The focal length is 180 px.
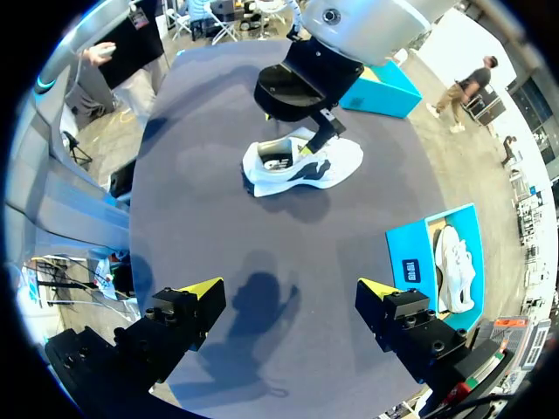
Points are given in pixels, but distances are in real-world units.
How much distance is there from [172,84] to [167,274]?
66.9 centimetres

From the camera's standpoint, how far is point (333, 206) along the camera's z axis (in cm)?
42.2

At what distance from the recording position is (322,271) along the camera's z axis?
1.251 feet

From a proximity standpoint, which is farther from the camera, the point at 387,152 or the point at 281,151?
the point at 387,152

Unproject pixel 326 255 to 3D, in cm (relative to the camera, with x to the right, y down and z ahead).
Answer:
(7.6, 8.9, 39.1)

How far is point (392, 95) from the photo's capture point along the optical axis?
44.3 centimetres

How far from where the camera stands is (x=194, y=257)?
34.6cm

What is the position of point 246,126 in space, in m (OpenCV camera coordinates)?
(-0.120, -0.237, 0.442)

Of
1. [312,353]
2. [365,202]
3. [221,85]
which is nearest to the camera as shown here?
[312,353]

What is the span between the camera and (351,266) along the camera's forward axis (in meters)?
0.39

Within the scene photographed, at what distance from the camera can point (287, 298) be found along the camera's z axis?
1.169ft

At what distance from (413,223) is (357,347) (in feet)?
1.06

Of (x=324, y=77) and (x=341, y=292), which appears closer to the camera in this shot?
(x=324, y=77)

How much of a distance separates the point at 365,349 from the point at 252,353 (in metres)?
0.28

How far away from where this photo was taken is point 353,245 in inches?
15.98

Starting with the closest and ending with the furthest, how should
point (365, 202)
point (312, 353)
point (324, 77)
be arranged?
point (324, 77), point (312, 353), point (365, 202)

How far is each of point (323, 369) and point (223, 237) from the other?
39.4 cm

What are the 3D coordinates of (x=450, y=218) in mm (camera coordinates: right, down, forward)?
(543, 14, 457)

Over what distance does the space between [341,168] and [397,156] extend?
263 millimetres

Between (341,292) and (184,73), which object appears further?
(184,73)

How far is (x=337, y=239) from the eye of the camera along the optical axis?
0.40 m

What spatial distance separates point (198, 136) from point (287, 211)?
0.31m

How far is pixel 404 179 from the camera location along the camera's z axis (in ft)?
1.59
